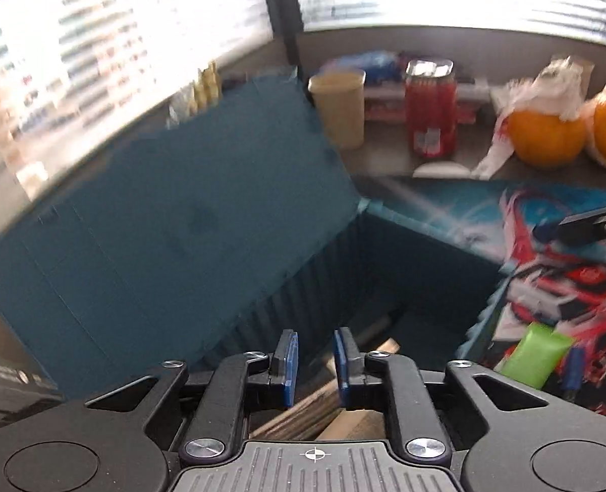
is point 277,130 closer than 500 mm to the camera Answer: Yes.
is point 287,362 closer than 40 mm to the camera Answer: No.
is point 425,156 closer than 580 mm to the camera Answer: Yes.
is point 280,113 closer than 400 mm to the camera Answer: Yes.
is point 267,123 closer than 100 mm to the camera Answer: No.
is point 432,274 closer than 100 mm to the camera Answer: No.
